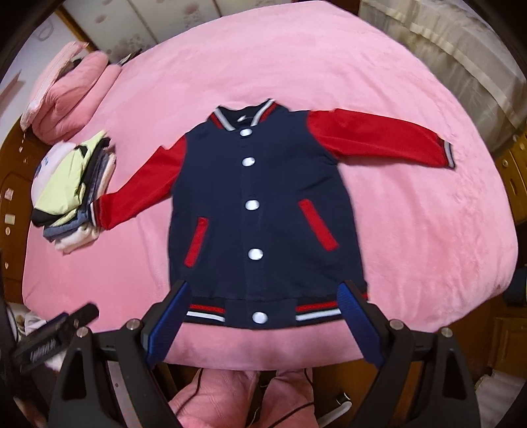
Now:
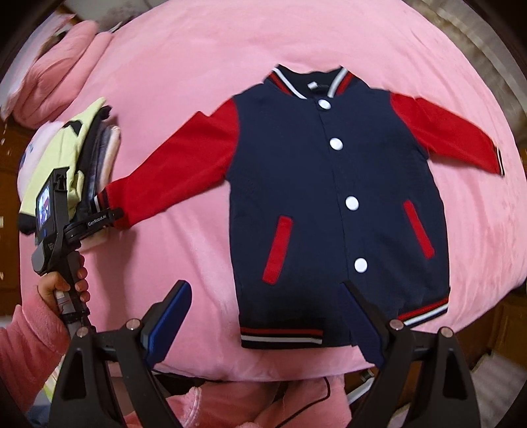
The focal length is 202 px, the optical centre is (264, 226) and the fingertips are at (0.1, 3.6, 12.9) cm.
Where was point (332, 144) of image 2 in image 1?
[244, 163]
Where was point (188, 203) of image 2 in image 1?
[148, 210]
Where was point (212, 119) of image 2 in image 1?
[169, 151]
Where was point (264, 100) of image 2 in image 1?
[204, 134]
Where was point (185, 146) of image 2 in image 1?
[151, 171]
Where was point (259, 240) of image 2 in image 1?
[185, 235]
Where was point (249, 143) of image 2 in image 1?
[189, 167]
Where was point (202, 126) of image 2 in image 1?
[161, 157]
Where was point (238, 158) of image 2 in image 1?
[181, 177]
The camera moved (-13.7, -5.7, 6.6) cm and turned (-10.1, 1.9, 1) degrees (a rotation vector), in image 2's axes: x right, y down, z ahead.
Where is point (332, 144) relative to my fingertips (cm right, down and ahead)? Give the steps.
In image 1: (244, 163)
Lens distortion: too large to triangulate
Estimated depth ≈ 24.2 cm
Right of the camera ≈ 9.0 cm
Down from the camera ≈ -10.8 cm
From the fingertips = (right, down, depth) − fingertips = (9.0, -10.8, 24.2) − (0.1, 3.6, 12.9) = (8.9, -14.4, 11.3) cm
Would the fingertips close on that exact spot? no
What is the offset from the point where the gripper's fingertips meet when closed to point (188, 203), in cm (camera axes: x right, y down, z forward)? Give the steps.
In image 1: (148, 210)
Lens distortion: too large to triangulate
Estimated depth ≈ 27.6 cm
Right of the camera ≈ -11.1 cm
Down from the camera ≈ -3.3 cm
From the fingertips = (right, down, depth) − fingertips = (-11.1, -3.3, 27.6) − (0.1, 3.6, 12.9) = (-11.2, -6.9, 14.7) cm
Would the fingertips close on that exact spot? no
